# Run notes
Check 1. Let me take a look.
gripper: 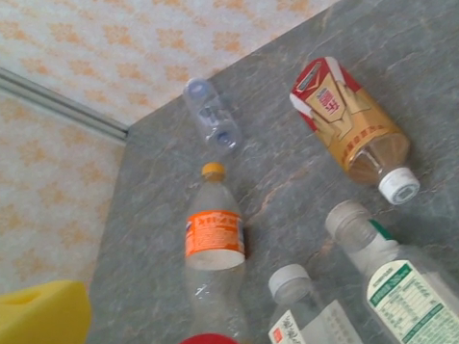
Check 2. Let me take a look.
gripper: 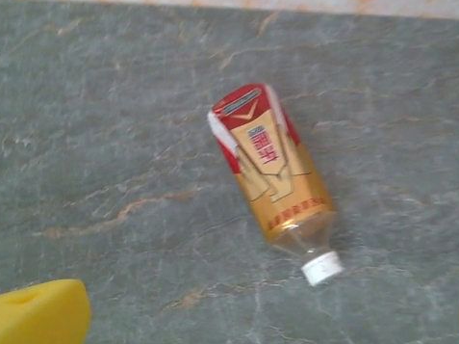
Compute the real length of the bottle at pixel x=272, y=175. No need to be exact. The physical length of the bottle at pixel x=272, y=175 comes to roughly 181 mm.
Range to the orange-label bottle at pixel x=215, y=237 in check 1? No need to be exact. The estimated depth of the orange-label bottle at pixel x=215, y=237 in check 1 from the camera is 429 mm.
